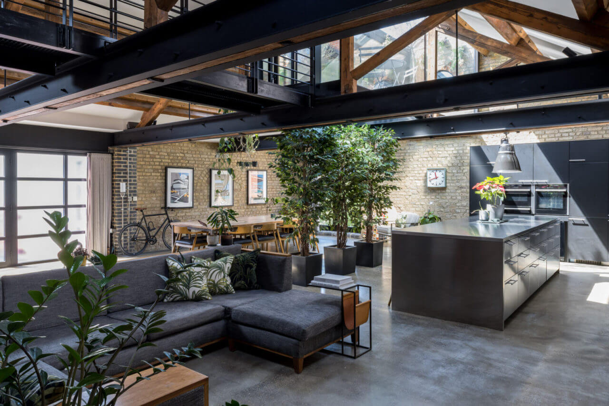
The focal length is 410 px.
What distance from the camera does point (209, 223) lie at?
22.9 feet

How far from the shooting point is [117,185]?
9383 mm

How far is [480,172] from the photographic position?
9.16 meters

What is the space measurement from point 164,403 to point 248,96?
3.85m

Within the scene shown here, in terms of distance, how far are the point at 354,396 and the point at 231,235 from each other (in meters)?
5.33

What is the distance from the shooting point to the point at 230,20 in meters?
2.60

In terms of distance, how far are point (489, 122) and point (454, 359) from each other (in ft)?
14.1

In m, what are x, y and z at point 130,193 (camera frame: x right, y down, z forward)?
(-4.05, -0.23, 9.60)

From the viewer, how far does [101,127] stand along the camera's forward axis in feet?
28.2

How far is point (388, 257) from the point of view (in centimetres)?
894

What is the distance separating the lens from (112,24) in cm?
364

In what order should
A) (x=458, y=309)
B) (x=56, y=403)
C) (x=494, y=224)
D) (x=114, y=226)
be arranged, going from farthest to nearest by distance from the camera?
(x=114, y=226), (x=494, y=224), (x=458, y=309), (x=56, y=403)

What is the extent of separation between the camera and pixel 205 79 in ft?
13.2

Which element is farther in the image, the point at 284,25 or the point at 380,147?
the point at 380,147

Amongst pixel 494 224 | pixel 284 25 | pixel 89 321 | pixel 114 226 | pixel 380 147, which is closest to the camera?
pixel 89 321

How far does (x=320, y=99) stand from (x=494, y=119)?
312cm

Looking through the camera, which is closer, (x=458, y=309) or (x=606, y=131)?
(x=458, y=309)

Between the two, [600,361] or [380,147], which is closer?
[600,361]

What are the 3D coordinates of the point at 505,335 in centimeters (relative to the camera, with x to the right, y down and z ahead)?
(208, 137, 425)

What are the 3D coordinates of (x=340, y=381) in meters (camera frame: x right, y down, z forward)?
(0.28, 1.40, 3.21)

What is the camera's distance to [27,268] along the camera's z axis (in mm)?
7824

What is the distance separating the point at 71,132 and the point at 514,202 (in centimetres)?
944

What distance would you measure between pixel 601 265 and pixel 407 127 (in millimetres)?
4544
